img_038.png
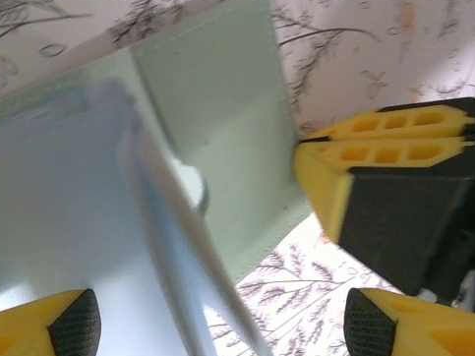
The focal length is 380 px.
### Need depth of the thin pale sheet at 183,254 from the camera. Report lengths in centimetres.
Approx. 14 cm.

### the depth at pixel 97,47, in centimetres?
Approx. 11 cm.

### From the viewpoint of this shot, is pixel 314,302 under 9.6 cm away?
No.

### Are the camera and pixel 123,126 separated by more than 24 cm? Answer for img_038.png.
No.

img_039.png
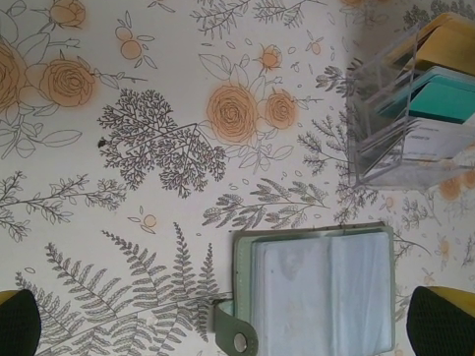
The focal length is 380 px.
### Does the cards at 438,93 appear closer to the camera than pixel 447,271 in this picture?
Yes.

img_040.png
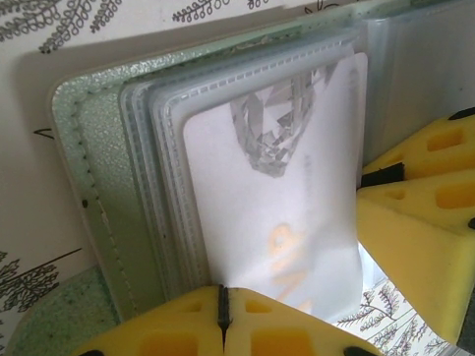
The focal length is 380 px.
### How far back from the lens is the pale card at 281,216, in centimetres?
Approx. 10 cm.

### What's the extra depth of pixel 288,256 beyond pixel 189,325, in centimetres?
Approx. 3 cm.

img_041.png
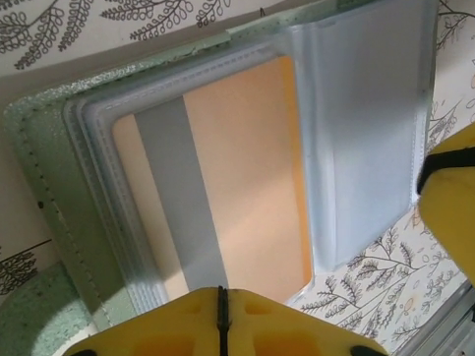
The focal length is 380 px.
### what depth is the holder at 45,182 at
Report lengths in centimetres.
Approx. 8 cm.

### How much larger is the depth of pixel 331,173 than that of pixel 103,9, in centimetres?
Approx. 6 cm.

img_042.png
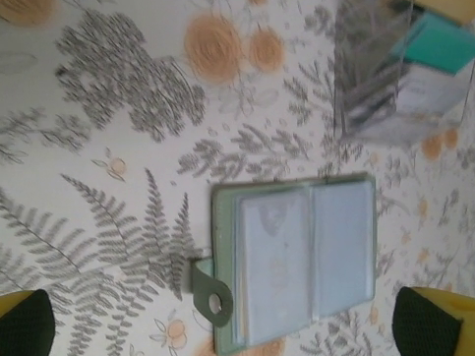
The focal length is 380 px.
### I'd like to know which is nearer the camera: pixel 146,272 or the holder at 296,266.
Pixel 146,272.

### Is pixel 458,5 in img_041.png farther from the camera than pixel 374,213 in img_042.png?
No.

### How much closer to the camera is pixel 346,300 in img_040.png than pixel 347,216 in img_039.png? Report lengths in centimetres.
18 cm.

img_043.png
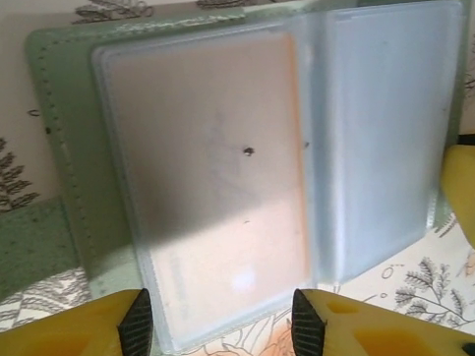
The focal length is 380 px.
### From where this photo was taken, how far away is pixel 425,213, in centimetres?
Approx. 18 cm.

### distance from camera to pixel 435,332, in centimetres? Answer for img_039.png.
Approx. 9 cm.

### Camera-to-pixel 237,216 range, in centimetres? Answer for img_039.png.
Approx. 26 cm.

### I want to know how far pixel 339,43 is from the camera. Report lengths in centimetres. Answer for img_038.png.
Approx. 17 cm.

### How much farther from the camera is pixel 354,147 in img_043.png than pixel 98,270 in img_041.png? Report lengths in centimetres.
5 cm.

